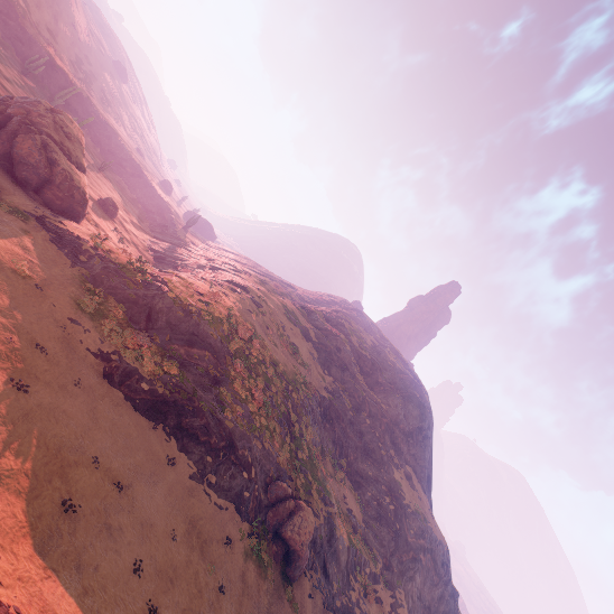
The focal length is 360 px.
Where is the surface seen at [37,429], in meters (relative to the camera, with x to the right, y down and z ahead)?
(-10.03, 4.53, 13.60)

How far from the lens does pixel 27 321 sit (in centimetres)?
1654

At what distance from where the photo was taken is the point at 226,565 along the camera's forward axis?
63.6 ft

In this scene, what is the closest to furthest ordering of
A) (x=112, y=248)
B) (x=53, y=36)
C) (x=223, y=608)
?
(x=223, y=608) < (x=112, y=248) < (x=53, y=36)

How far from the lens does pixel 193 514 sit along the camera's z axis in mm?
19314

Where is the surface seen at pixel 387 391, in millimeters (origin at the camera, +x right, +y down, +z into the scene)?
(12633, 13226, 57204)

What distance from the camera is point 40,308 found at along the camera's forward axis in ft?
58.2

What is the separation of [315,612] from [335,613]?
11.2 feet

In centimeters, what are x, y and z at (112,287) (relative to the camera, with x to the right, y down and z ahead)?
(-1280, -134, 2362)

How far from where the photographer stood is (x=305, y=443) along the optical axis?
33.3m

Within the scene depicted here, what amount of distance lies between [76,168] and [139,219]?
32.4 m

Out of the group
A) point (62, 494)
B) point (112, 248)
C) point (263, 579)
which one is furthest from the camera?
point (112, 248)

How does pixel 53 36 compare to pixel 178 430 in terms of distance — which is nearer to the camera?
pixel 178 430

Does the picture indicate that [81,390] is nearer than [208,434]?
Yes

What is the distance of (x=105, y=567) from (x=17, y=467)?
4.52 m

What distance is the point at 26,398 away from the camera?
14.0 m

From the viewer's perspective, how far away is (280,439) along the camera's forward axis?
29.7 meters

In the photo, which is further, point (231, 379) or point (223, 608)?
point (231, 379)

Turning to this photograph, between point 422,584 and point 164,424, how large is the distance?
36.8 meters

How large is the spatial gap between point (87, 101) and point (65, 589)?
75506 mm

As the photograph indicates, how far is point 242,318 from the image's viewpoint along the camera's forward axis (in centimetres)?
3436

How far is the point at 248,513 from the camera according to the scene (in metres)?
23.1

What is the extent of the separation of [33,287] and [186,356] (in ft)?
32.6
